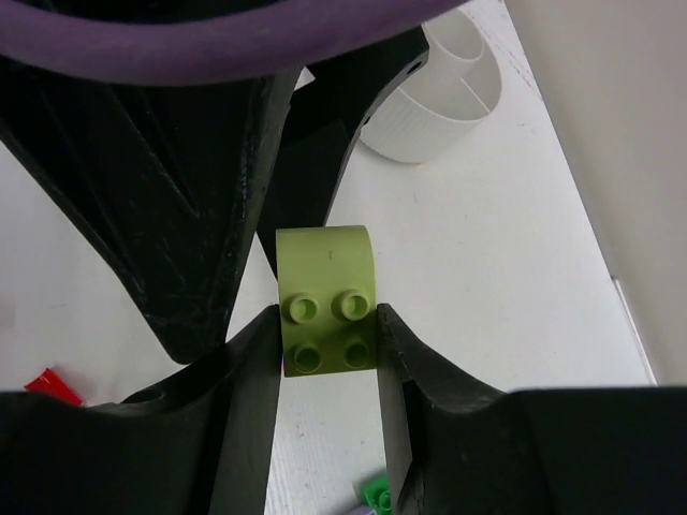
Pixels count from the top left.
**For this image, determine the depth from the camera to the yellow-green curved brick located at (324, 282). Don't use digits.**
fourteen centimetres

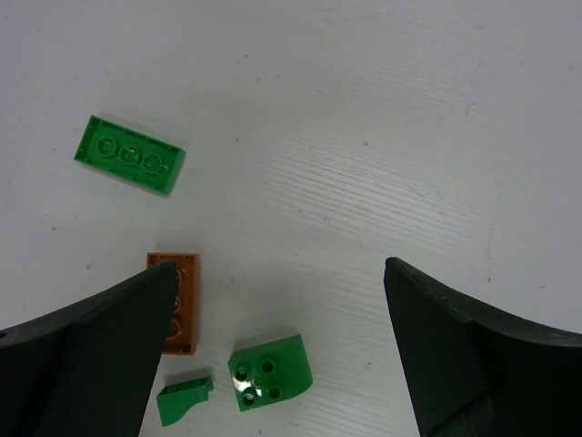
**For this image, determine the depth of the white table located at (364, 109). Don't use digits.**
twenty-four centimetres

